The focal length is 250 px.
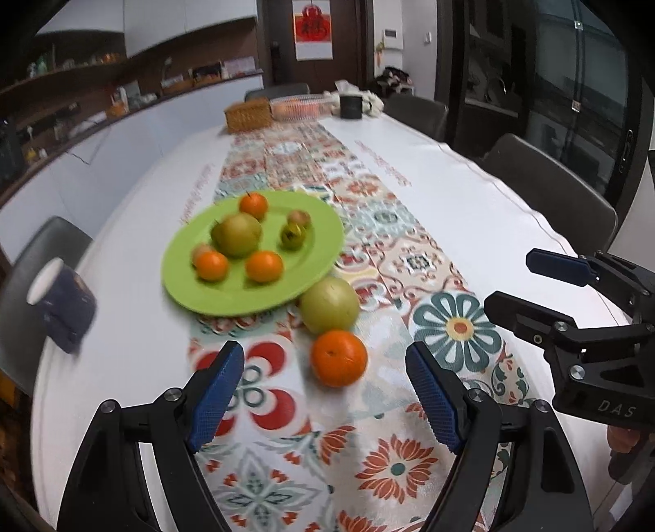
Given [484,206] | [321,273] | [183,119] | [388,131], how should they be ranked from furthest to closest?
[183,119] → [388,131] → [484,206] → [321,273]

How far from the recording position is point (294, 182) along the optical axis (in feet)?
1.361

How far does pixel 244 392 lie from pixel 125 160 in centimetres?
159.0

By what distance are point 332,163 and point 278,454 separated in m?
0.486

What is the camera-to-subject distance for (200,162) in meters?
0.559

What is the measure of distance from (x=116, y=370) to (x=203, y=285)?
13.9 cm

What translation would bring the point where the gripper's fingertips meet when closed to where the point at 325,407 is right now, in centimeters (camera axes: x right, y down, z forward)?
(0.1, 6.1, 3.9)

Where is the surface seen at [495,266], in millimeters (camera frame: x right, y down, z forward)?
(212, -15, 261)

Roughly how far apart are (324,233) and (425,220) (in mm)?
150

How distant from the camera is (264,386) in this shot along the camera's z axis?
0.182m

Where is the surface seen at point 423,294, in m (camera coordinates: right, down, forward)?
(0.099, 0.016, 0.238)

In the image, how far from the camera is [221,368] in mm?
91

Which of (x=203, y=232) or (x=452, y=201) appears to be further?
(x=452, y=201)

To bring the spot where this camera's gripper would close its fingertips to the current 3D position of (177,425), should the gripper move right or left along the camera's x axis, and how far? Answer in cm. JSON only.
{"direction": "left", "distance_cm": 4.5}

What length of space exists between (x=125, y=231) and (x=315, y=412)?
0.459 metres

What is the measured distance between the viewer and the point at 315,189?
0.392 metres

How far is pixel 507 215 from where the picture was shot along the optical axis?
346 millimetres

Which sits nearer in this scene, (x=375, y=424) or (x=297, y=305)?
(x=375, y=424)

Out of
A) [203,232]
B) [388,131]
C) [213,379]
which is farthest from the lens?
[388,131]

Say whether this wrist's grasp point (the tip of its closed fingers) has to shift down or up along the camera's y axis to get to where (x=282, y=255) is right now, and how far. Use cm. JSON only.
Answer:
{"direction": "up", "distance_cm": 6.0}

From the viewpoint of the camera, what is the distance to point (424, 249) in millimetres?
283

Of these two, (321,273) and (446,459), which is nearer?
(446,459)

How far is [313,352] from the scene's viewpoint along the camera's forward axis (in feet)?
0.561

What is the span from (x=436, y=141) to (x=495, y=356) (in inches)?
28.11

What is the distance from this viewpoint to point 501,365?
0.177 meters

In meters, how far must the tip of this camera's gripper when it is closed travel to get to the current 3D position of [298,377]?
0.074

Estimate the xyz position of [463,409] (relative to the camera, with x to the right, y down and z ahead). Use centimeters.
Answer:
(4.6, 4.3, 6.6)
